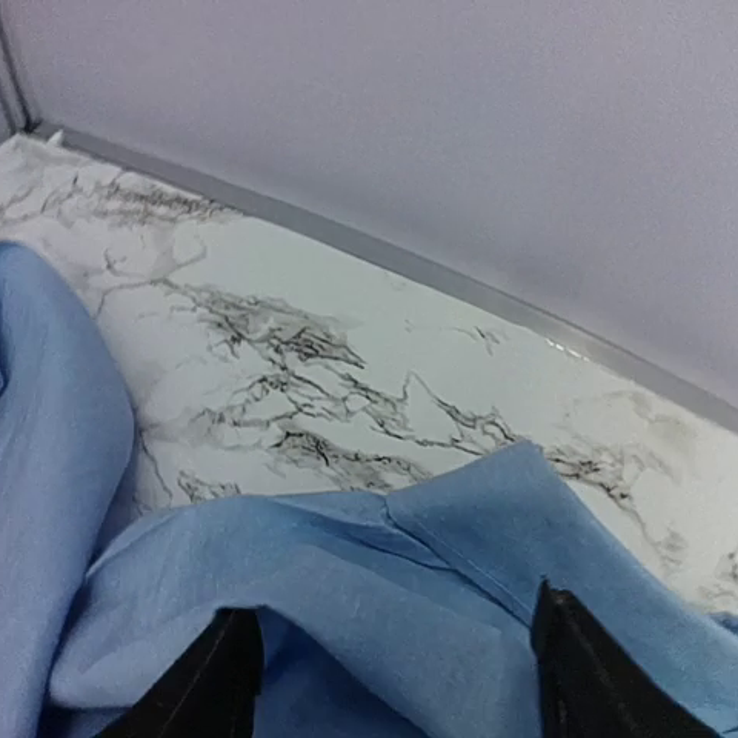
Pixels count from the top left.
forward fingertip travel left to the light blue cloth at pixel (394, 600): 1.9 in
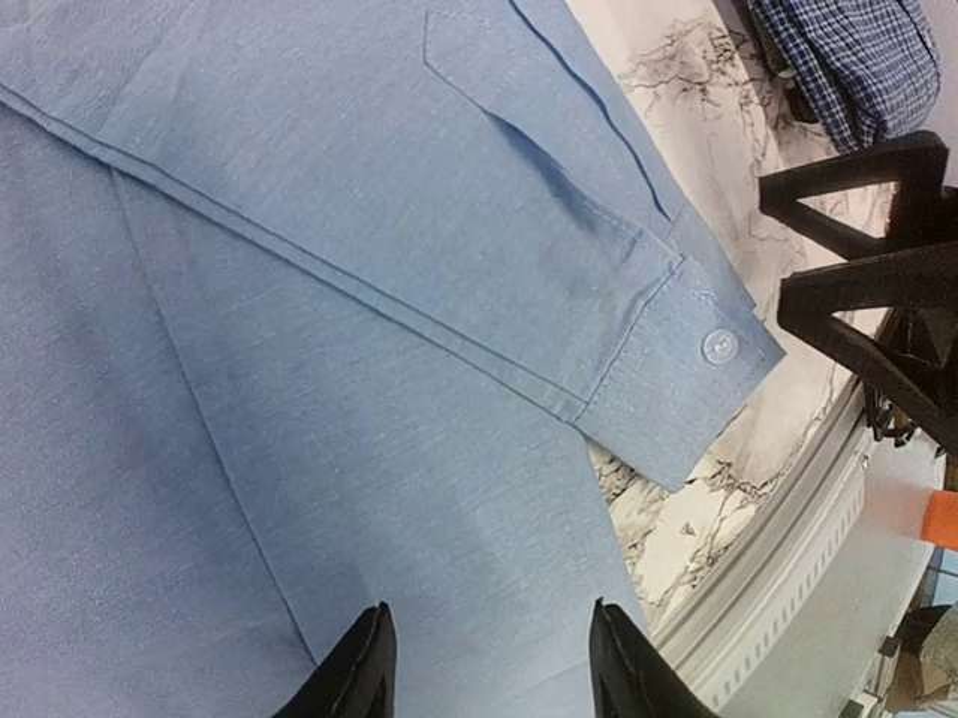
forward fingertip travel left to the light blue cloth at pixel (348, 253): 2.2 in
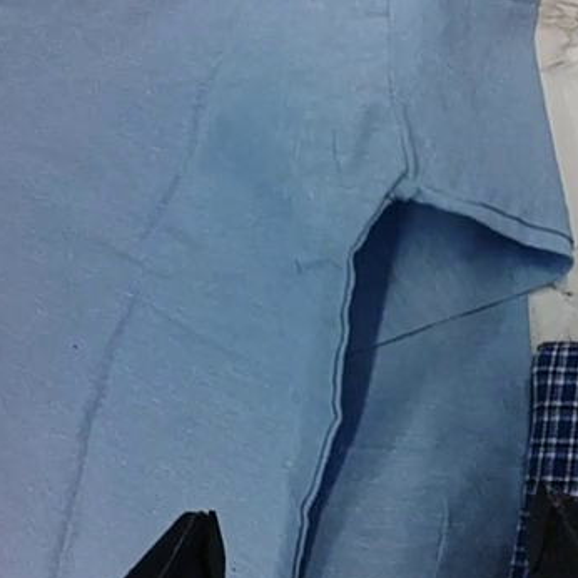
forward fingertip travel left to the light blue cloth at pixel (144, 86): 6.5 in
